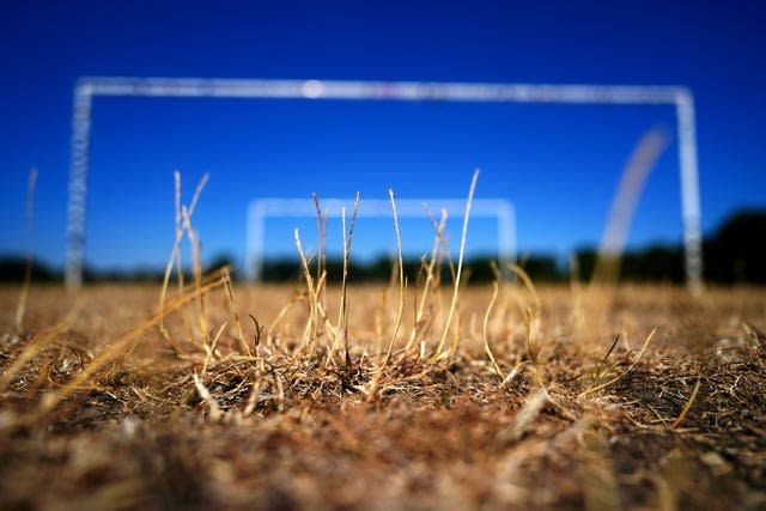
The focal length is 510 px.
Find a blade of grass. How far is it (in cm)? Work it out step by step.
Position in the image: (460, 269)
Endpoints: (436, 360), (476, 169)
Span in pixels = √((476 - 436)² + (360 - 169)²) = 195 px
Physical span ≈ 7.5 cm
Depth = focal length · physical span / span in pixels = 510 · 7.5 / 195 = 19.6 cm
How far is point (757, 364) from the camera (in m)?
0.207
